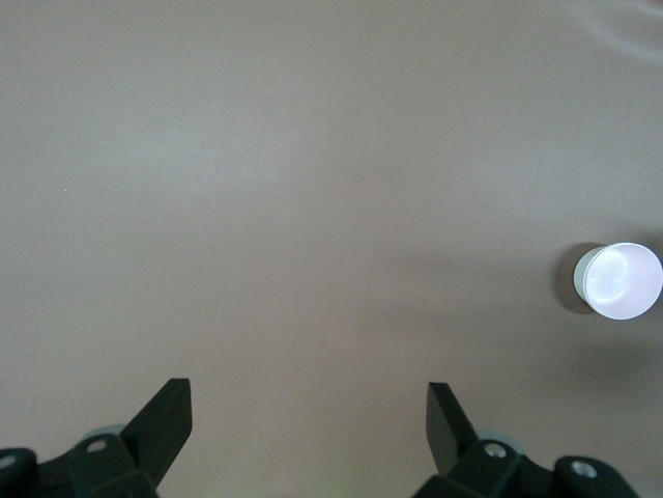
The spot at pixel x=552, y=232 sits 64.7 cm from the camera.
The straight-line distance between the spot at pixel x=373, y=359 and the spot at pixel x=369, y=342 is 2.9 cm.
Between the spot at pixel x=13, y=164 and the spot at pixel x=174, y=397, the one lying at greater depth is the spot at pixel x=13, y=164.
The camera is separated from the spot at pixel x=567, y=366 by 67.2 cm.
